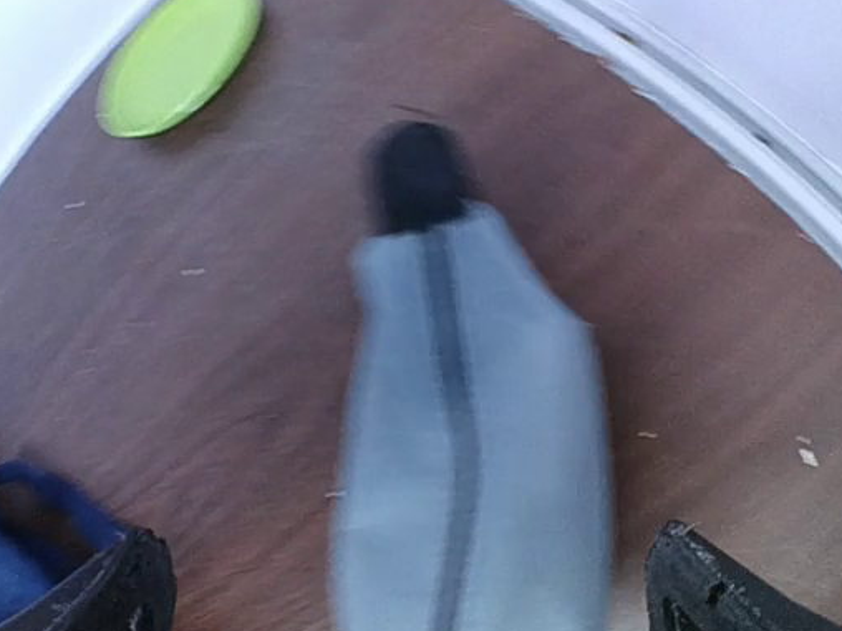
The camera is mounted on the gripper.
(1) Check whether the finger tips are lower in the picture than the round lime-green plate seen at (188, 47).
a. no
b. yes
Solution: b.
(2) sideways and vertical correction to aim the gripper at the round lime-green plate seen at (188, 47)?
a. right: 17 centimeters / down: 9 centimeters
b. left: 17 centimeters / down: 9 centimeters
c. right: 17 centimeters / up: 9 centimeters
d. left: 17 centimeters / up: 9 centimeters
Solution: d.
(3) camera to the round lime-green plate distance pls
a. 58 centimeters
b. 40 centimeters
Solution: b.
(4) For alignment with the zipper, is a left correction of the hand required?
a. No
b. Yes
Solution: a.
